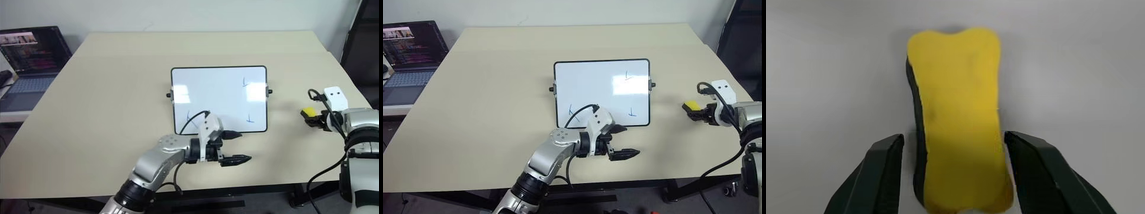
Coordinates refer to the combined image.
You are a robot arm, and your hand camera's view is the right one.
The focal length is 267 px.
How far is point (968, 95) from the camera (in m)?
0.100
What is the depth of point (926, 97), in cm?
9.9
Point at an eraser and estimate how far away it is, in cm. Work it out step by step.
Location: (961, 120)
Opposite edges: (950, 34), (965, 210)
Apparent size = sqrt((965 - 950)^2 + (210 - 34)^2) = 177 px
True size ≈ 6.7 cm
Depth = focal length * true size / apparent size = 267 * 6.7 / 177 = 10.1 cm
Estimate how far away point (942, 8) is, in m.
0.123
